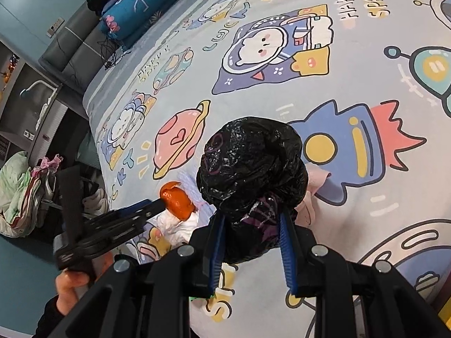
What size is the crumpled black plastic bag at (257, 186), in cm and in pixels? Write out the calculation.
Actual span ≈ 7.8 cm
Edge pixels: (234, 119), (277, 245)
Span in pixels = sqrt((277 - 234)^2 + (245 - 119)^2) = 133 px
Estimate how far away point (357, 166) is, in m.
0.234
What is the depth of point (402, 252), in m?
0.165
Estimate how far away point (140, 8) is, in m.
1.028
